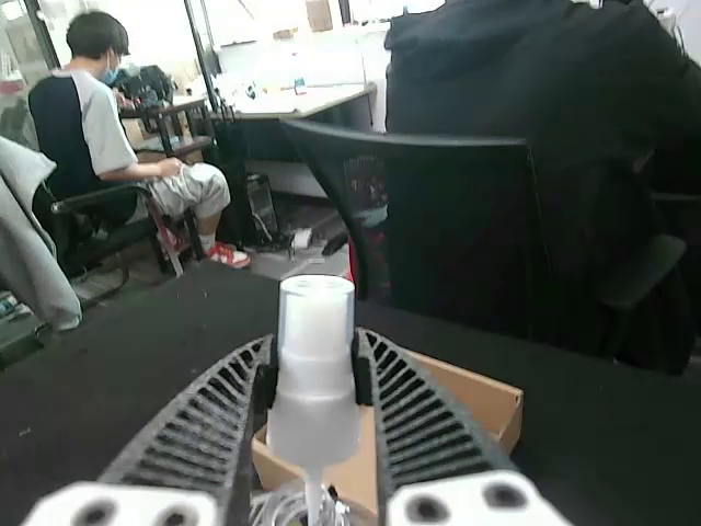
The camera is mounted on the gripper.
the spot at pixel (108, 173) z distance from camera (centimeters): 171.2
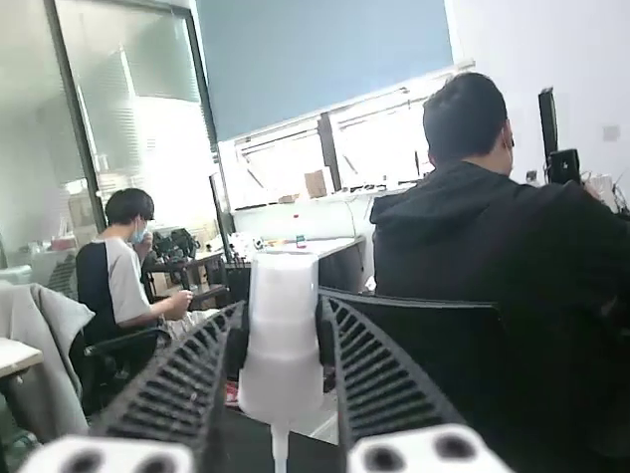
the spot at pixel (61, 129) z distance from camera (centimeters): 295.1
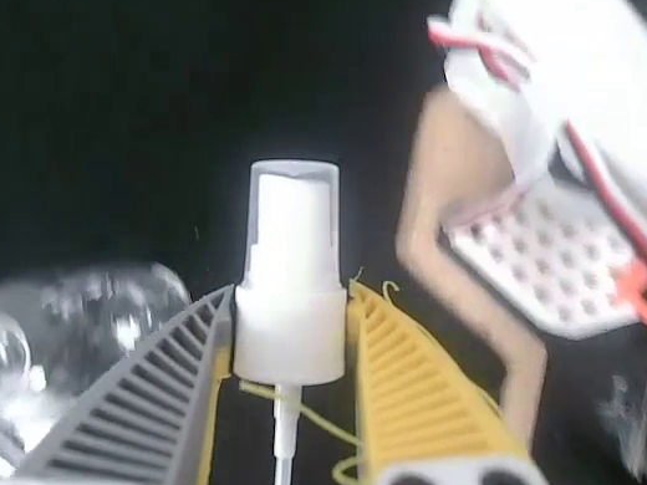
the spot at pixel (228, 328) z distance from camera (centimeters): 11.8
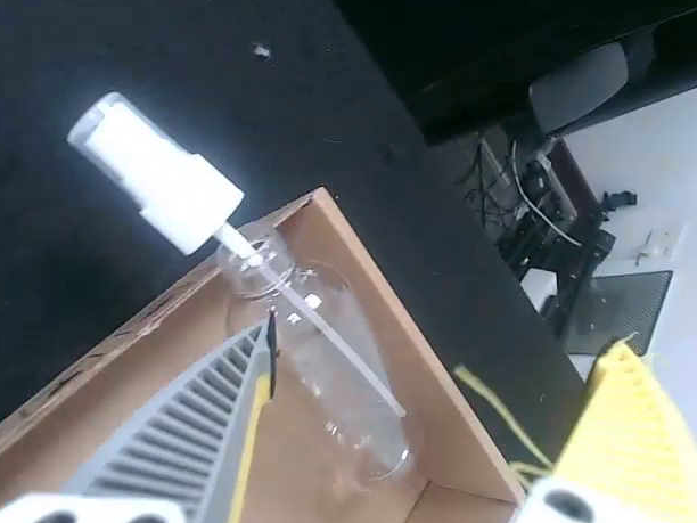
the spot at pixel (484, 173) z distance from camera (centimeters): 140.3
